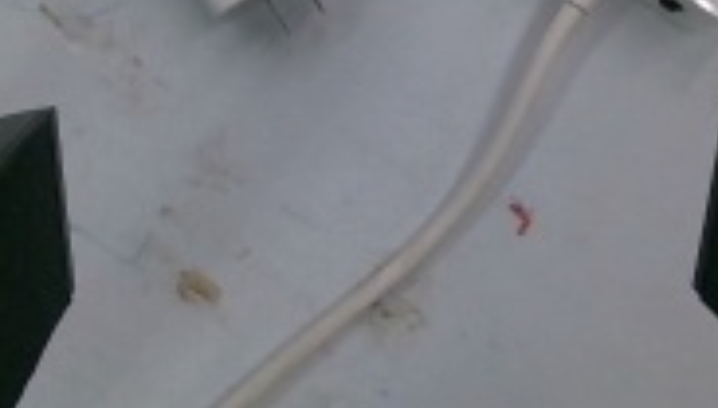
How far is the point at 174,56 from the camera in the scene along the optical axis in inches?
11.09

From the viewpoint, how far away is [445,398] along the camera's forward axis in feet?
0.985

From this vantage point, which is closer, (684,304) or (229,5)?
(229,5)

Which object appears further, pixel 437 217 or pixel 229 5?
pixel 437 217

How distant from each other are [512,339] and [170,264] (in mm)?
119

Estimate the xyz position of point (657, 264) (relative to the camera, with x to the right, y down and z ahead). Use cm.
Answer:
(10.0, 2.0, 29.6)

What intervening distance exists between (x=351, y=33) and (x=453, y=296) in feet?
0.314

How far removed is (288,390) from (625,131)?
0.474 ft

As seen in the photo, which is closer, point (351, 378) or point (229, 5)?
point (229, 5)

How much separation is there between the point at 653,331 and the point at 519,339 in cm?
4.5

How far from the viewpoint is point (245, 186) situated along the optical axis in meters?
0.288

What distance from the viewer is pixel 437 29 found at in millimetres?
283

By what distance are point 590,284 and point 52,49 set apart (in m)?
0.199

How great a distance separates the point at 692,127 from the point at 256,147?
0.146 metres

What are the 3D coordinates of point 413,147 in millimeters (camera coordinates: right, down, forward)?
(18, -19, 288)

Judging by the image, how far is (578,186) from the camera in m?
0.292

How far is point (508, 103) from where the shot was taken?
0.287m

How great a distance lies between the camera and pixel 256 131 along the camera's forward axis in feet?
0.937

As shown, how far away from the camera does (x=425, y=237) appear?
0.954 ft

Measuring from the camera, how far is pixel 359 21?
0.925ft

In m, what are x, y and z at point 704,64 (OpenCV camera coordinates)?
(0.114, -0.047, 0.287)
